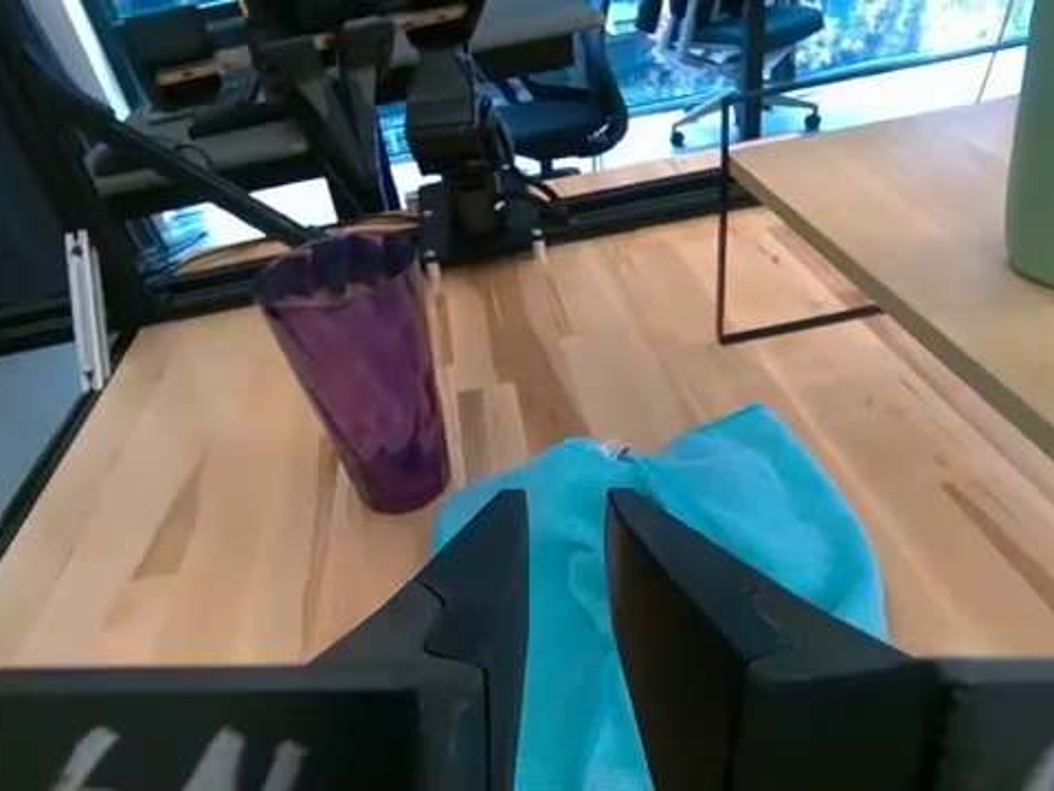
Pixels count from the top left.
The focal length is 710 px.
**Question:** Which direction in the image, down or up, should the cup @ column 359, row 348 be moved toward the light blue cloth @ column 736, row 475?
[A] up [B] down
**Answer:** [B]

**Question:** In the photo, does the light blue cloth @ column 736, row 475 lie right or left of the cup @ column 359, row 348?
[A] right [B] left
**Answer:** [A]

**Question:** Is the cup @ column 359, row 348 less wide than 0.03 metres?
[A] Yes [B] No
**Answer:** [B]

